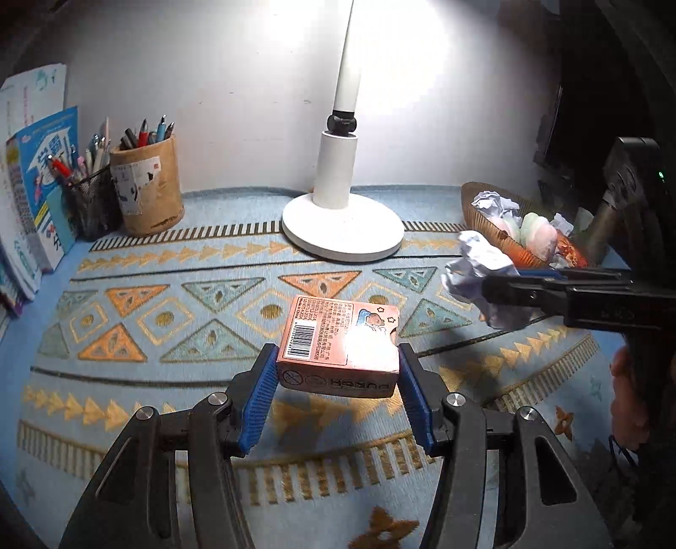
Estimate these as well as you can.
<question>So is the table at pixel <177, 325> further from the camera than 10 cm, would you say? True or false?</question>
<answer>True</answer>
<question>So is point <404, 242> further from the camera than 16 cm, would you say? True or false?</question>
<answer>True</answer>
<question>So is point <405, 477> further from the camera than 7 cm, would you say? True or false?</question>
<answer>True</answer>
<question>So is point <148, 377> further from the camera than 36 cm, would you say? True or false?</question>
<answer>False</answer>
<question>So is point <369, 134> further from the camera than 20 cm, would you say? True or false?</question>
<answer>True</answer>
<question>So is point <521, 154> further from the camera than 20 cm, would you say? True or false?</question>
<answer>True</answer>
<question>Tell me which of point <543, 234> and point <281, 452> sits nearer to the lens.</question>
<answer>Point <281, 452></answer>
